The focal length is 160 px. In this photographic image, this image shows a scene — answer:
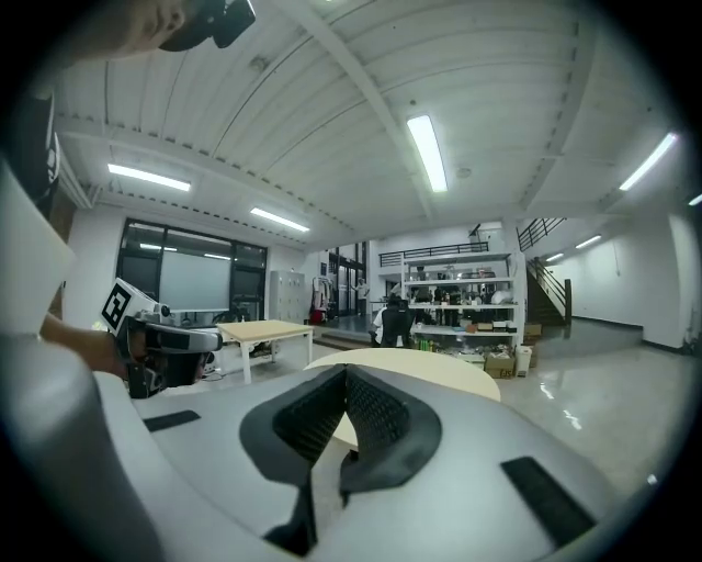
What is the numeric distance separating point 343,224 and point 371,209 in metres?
0.920

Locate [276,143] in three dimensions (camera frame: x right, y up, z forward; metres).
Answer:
(-0.821, 1.642, 1.492)

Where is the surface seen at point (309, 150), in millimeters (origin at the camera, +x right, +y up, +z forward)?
(-461, 1628, 1671)

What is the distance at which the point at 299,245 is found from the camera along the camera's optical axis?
16.757 ft

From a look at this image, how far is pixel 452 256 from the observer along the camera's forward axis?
2482 millimetres

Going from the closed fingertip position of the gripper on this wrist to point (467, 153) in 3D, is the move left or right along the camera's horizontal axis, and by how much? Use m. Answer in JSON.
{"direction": "right", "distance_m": 1.498}

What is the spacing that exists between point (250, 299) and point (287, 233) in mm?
2091

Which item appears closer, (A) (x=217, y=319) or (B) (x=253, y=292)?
(A) (x=217, y=319)

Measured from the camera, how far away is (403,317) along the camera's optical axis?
2176mm

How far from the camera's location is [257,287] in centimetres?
435.3

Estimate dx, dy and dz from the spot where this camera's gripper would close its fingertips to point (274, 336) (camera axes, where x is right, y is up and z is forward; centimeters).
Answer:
(-79.6, -51.7, 159.2)

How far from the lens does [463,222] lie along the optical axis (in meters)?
2.789

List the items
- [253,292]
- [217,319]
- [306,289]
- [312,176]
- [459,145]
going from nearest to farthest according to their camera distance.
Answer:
[459,145], [312,176], [217,319], [253,292], [306,289]

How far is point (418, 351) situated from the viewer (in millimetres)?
1159

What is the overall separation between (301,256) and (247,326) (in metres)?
3.691

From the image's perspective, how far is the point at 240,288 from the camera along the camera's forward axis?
394.7cm

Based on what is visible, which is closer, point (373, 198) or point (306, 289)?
point (373, 198)

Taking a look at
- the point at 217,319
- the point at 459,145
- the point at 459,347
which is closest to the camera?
the point at 459,145

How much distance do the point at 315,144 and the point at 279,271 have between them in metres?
3.118

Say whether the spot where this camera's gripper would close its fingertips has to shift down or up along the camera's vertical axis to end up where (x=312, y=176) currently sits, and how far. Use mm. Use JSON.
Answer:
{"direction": "up", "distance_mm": 1643}

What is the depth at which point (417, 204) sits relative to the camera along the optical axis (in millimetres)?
2857

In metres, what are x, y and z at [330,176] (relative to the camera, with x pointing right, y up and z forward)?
(-0.249, 1.583, 2.160)

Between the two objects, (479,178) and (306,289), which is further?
(306,289)

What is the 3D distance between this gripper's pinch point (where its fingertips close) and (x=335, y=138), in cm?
219.9

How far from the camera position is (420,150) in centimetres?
125.5

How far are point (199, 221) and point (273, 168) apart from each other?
255.5 cm

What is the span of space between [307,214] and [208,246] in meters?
2.699
